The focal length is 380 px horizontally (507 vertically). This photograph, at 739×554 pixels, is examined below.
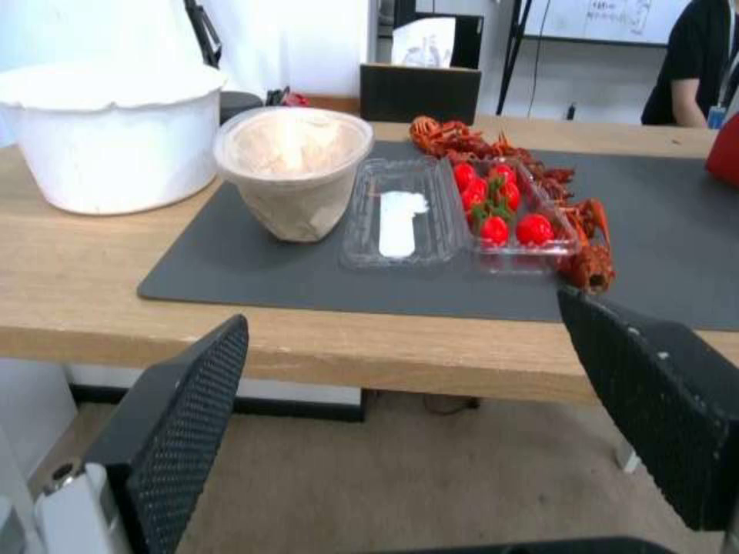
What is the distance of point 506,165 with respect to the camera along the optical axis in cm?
46.1

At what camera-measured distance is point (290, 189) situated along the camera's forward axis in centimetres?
28.4

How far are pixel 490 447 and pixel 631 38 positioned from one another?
95.22 inches

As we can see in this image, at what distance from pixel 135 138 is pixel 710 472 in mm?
429

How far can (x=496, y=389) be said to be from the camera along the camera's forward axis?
25.4 centimetres

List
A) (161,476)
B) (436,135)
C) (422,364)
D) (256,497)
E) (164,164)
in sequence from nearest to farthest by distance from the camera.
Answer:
(161,476) → (422,364) → (164,164) → (436,135) → (256,497)

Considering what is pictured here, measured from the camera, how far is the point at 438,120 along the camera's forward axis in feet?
2.419

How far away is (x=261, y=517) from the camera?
97.5 cm

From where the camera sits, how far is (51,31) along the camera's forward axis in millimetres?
796

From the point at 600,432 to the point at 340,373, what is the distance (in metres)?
1.278

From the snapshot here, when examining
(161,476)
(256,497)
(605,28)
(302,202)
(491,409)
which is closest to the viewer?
(161,476)

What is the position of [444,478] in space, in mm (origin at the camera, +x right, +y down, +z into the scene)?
(219, 430, 1078)

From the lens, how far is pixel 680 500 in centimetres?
7.4

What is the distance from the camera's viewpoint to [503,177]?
0.407 meters

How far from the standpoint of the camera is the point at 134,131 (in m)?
0.354

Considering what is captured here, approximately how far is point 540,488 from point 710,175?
759 mm

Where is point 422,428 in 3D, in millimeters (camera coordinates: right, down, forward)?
(172, 358, 1198)

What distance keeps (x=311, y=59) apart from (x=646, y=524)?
1.239 meters

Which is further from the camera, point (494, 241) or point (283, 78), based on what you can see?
point (283, 78)

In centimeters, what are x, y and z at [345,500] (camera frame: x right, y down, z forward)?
(-6.4, 45.1, 101.7)

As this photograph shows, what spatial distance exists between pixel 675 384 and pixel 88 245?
1.390 feet

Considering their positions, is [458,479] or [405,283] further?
[458,479]

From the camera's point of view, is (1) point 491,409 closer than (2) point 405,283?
No
